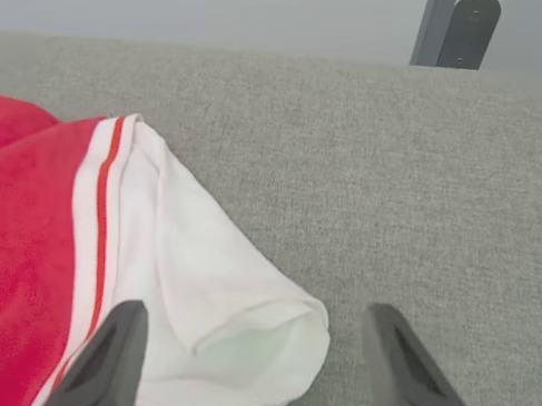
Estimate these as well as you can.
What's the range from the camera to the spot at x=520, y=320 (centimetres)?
21.0 cm
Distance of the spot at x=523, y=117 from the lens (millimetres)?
283 mm
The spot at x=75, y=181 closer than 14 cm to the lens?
no
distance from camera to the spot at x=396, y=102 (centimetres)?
28.7 cm
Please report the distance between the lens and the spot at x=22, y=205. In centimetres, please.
21.2 cm
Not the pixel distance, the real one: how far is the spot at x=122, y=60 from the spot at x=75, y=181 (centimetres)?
11.5 cm
